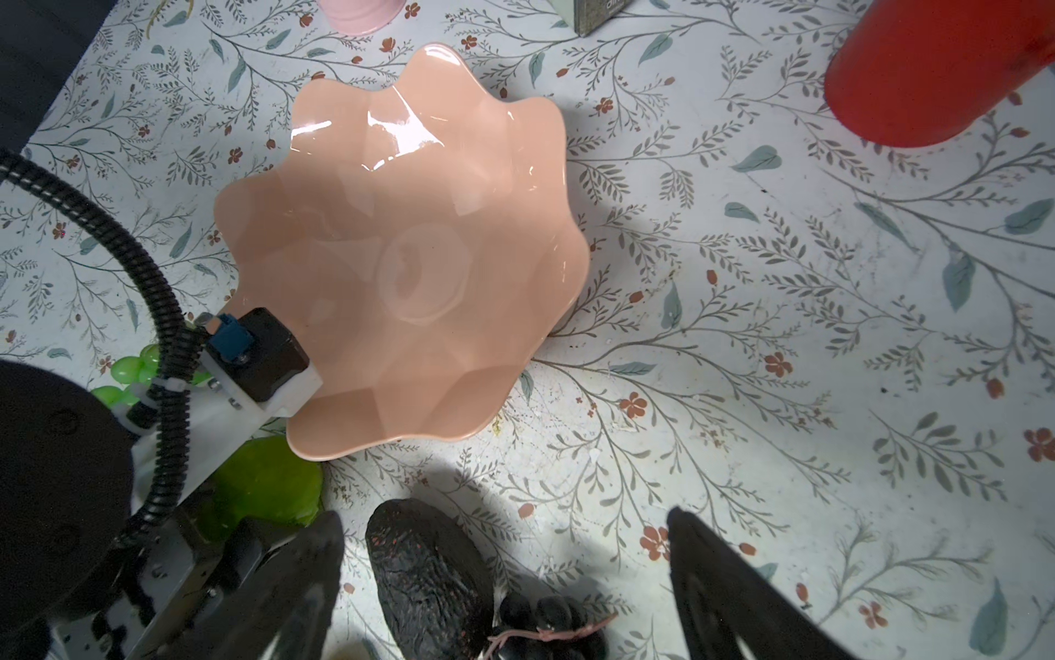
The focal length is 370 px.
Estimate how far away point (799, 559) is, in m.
0.206
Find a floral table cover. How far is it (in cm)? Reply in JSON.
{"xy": [793, 372], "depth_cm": 22.6}
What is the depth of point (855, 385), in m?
0.219
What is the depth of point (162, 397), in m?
0.140
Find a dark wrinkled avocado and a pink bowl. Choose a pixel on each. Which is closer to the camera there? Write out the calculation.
Dark wrinkled avocado: at (430, 569), depth ≈ 19.7 cm
Pink bowl: at (408, 243), depth ≈ 29.2 cm
Comparison: 19.7 < 29.2
Answer: dark wrinkled avocado
